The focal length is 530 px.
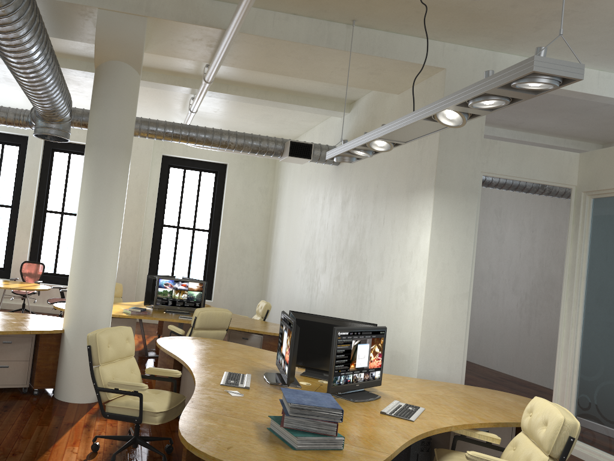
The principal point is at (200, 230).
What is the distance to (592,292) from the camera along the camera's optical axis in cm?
596

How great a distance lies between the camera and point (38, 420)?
16.4 ft

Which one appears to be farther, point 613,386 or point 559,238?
point 559,238

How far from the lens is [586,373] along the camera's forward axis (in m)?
5.90

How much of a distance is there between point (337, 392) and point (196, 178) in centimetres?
1704

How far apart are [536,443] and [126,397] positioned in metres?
2.91

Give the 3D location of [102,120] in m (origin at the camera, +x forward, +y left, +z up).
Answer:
(5.79, 1.07, 1.19)

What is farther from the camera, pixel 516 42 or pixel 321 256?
pixel 321 256

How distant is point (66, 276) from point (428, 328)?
8.63 metres

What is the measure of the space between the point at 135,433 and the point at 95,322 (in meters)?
1.63

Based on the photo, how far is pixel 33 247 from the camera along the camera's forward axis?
12.2 meters

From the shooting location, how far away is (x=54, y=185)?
60.6 ft

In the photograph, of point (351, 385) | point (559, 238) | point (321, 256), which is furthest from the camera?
point (559, 238)

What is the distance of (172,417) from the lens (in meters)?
4.30

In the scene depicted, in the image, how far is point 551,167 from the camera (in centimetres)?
620

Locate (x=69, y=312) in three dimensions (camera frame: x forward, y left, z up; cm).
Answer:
(574, 141, -88)

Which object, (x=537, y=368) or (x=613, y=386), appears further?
(x=537, y=368)

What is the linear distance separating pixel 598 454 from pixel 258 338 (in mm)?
4085

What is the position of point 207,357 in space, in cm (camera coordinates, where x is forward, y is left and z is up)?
(515, -7, -123)

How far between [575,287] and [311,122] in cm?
530

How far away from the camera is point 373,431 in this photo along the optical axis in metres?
3.35

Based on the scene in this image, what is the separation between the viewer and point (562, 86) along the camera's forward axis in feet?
9.72

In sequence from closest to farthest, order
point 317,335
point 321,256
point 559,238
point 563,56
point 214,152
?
1. point 317,335
2. point 563,56
3. point 321,256
4. point 559,238
5. point 214,152
